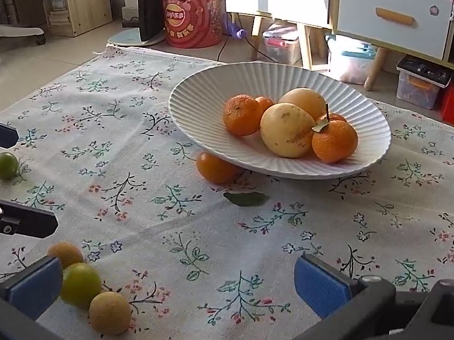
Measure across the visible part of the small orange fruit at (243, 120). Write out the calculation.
Real size ≈ 3.8 cm
Endpoints: (243, 94), (243, 135)
Apparent size = 135 − 94 = 41 px
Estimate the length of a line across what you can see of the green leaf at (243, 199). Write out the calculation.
Real size ≈ 3.4 cm
Endpoints: (227, 199), (267, 199)
Apparent size = 267 − 227 = 40 px
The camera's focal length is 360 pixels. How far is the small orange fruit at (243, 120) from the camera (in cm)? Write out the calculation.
Distance = focal length × real size / apparent size = 360 × 3.8 / 41 = 33.4 cm
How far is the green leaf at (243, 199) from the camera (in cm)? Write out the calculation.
Distance = focal length × real size / apparent size = 360 × 3.4 / 40 = 30.6 cm
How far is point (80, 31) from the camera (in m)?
1.776
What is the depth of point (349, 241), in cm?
23.9
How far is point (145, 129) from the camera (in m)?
0.383
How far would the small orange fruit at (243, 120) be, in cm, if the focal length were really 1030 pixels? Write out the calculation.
Distance = focal length × real size / apparent size = 1030 × 3.8 / 41 = 95.5 cm
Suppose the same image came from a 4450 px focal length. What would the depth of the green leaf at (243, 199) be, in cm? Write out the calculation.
Distance = focal length × real size / apparent size = 4450 × 3.4 / 40 = 378.2 cm
